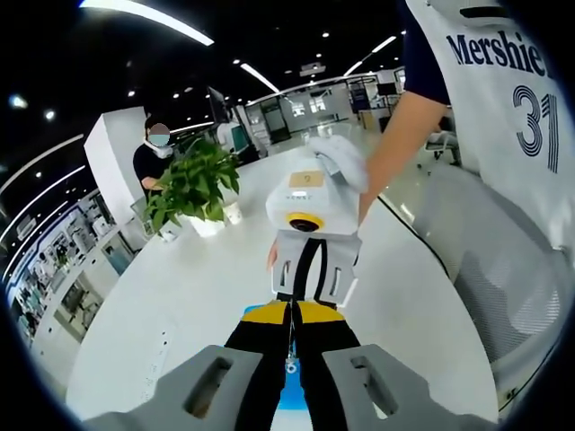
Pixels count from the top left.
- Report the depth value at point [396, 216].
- 438 millimetres
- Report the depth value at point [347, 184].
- 138 millimetres
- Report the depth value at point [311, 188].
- 124 millimetres
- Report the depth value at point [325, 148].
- 136 millimetres
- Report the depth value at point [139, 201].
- 2136 millimetres
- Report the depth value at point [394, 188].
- 2113 millimetres
